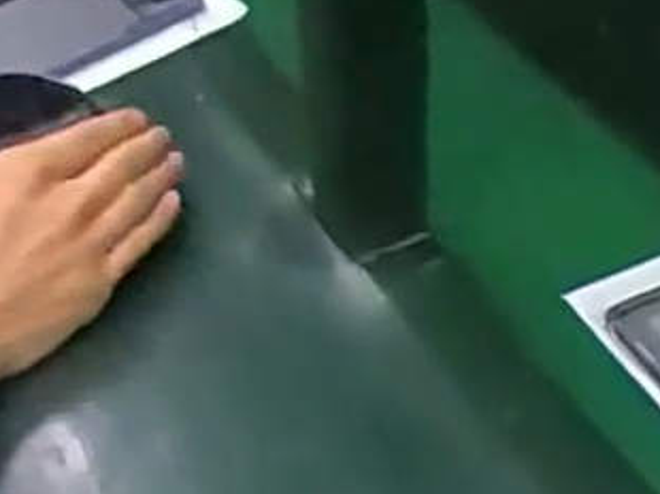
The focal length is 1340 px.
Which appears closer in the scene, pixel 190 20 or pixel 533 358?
pixel 533 358

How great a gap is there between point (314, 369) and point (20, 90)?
222 mm

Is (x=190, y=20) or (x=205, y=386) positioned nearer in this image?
(x=205, y=386)

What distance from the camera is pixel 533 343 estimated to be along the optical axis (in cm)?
60.4

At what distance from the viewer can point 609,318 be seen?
617 millimetres

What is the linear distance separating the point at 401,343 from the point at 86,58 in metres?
0.31

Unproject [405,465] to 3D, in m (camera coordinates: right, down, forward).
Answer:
(0.033, 0.095, 0.578)

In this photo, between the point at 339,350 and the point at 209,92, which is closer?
the point at 339,350

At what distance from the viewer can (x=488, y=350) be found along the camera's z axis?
0.60 meters

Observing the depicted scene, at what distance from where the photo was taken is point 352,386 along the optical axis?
2.002 feet

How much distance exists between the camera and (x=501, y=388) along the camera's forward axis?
1.940 feet

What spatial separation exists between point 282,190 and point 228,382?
0.12 m

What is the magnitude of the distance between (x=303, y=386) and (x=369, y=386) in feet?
0.10

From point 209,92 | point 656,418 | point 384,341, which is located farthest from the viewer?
point 209,92

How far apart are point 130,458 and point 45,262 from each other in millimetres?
97

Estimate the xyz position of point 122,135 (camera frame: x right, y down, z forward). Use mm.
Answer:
(-104, -56, 673)

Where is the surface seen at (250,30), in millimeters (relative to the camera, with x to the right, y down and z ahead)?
(-50, -136, 851)

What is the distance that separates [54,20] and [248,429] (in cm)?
37.2

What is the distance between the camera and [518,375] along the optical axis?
593 millimetres

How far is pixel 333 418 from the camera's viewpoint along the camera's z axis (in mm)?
598

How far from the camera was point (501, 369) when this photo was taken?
1.959 feet

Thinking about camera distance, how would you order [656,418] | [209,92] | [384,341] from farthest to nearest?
[209,92], [384,341], [656,418]

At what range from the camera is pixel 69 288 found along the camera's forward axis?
2.022 ft
